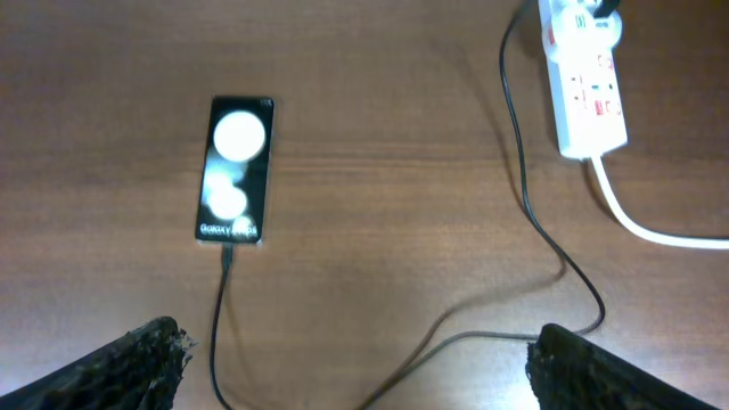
Measured only along the gripper's pointing direction, how far away from the fingertips is the white adapter near (x=581, y=38) in cm? -> 34.9
Tell me the up/down offset of the white adapter near (x=581, y=38) relative to the end effector's line of sight in the wrist image. [cm] -> up by 7.0
Which direction and how far sideways to align the fingertips with the white adapter near (x=581, y=38) in cm? -> right by 22.7
